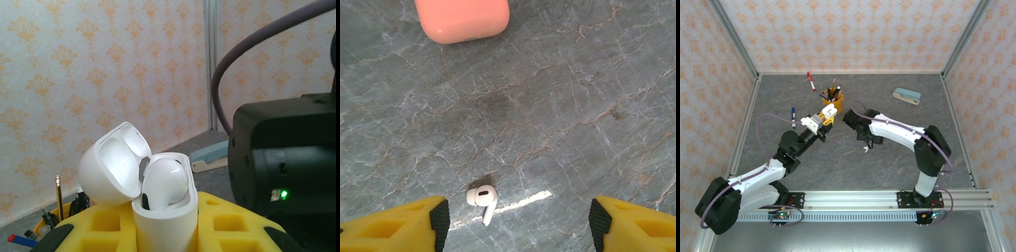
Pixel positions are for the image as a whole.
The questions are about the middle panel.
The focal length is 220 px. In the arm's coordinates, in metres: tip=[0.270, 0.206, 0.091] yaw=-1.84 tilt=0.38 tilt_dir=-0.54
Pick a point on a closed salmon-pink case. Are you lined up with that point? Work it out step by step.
Closed salmon-pink case: at (461, 14)
Where the gripper would land: (509, 160)
Error right in the image ≈ -0.031 m
Error up in the image ≈ 0.100 m
Image right, in the arm's axes = (cos(yaw), sin(yaw)) = (cos(-1.84), sin(-1.84)) = (-0.266, -0.964)
Image up, in the arm's axes = (-sin(yaw), cos(yaw)) = (0.964, -0.266)
Move = error right · image right + error up · image up = -0.031 · (-0.266, -0.964) + 0.100 · (0.964, -0.266) = (0.105, 0.003) m
Target = tip + move = (0.270, 0.206) + (0.105, 0.003) = (0.375, 0.209) m
Length of the move = √(0.105² + 0.003²) = 0.105 m
Lined up (within 0.02 m)? 0.105 ≥ 0.02, so no
